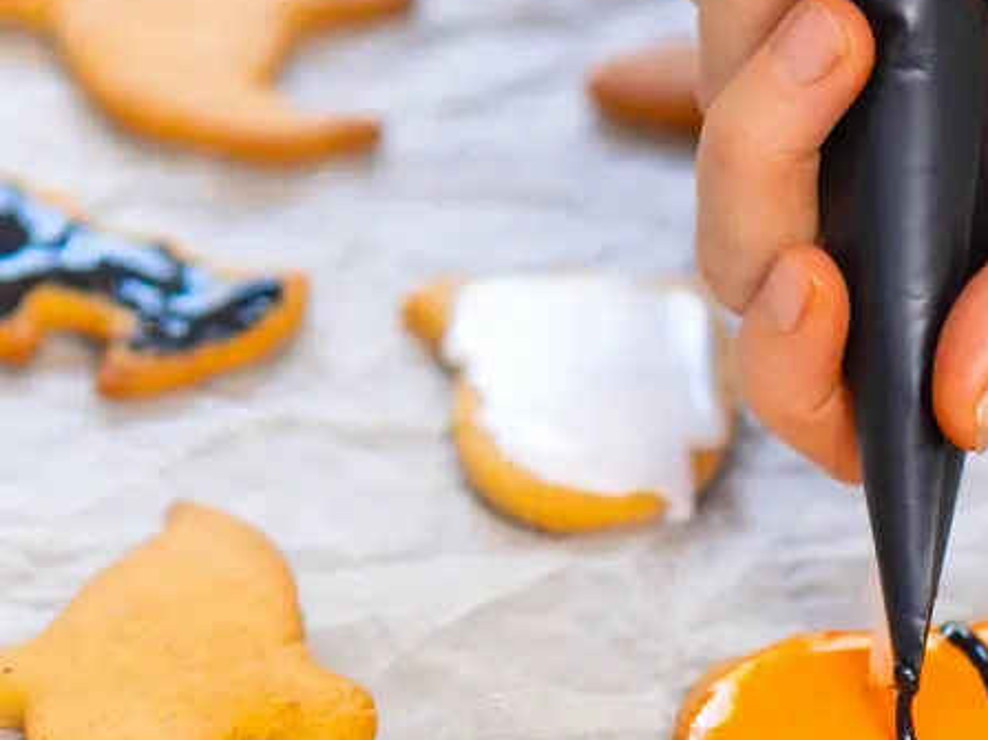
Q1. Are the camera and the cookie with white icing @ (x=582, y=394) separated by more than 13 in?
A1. Yes.

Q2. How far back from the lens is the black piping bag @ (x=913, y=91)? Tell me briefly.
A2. Close to 20.9 in.

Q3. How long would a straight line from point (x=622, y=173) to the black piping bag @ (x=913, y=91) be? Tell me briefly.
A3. About 7.3 in, straight-line.

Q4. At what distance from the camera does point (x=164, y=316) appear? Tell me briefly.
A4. Close to 25.0 in.

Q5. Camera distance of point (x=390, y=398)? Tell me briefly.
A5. Around 24.9 in.

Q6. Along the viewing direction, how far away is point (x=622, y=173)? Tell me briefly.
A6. Close to 27.8 in.

